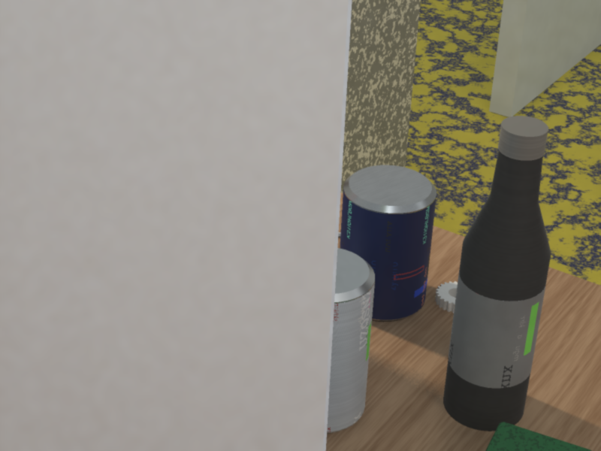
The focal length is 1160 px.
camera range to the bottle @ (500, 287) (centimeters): 77
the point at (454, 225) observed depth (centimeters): 251
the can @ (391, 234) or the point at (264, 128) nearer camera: point at (264, 128)
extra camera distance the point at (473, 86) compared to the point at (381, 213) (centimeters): 224
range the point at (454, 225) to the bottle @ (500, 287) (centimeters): 175
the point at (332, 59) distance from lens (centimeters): 50
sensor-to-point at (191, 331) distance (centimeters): 56
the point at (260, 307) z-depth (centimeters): 57
